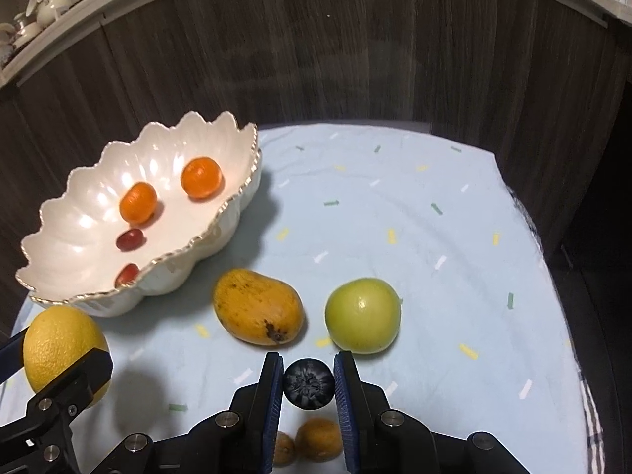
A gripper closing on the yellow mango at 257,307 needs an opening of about 4.6 cm.
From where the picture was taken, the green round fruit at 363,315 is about 16.9 cm away.
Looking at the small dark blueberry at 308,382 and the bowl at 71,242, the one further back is the bowl.
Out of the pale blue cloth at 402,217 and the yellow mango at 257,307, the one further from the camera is the pale blue cloth.
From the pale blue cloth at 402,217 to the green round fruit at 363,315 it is 13.2 cm.
